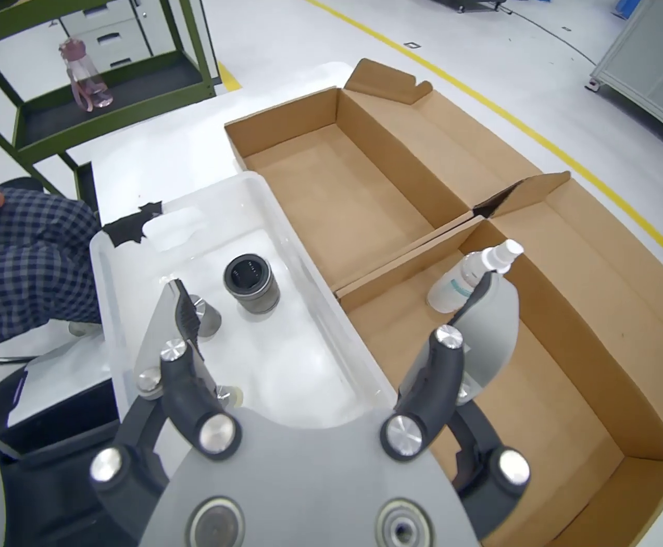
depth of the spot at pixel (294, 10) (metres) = 2.22
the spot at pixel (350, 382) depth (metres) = 0.29
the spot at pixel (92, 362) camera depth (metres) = 0.50
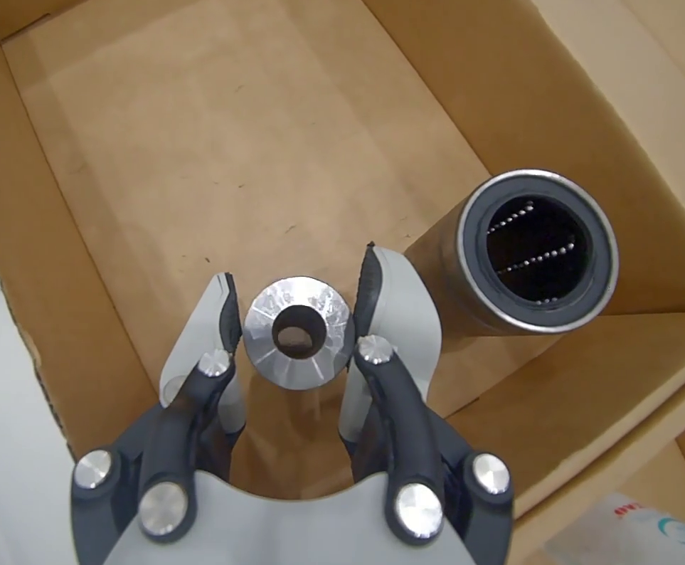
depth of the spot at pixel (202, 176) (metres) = 0.17
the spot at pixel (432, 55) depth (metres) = 0.18
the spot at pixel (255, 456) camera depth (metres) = 0.15
